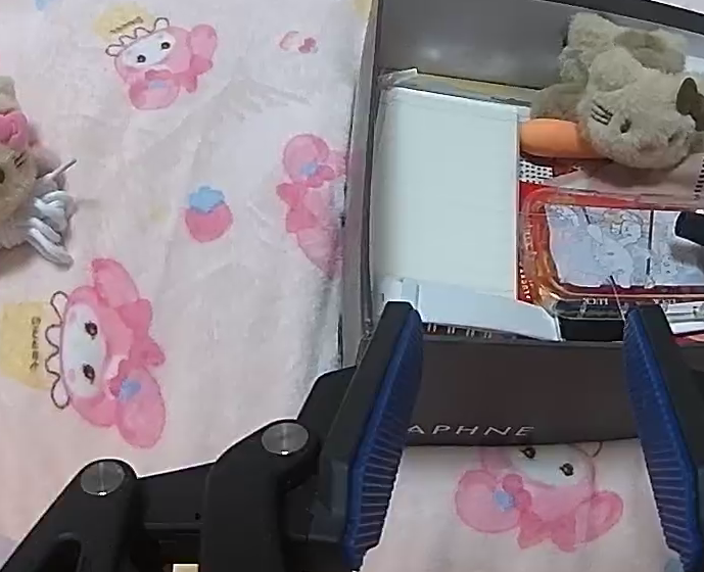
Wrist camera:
Do you have the pink bow in sight? True or false?
True
Along the viewing direction, how far away is the point at (617, 142)? (in centimeters) Answer in a sentence.
The distance from the camera to the point at (617, 142) comes out to 29.5 cm.
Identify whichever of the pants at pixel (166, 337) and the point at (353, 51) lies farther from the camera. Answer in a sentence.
I can't tell, because I don't see any pants.
Where in the image do you see a brown cat plush, and how far from the camera (in centimeters)?
(630, 98), 28.3 cm
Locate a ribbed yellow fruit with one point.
I don't see any ribbed yellow fruit in this image.
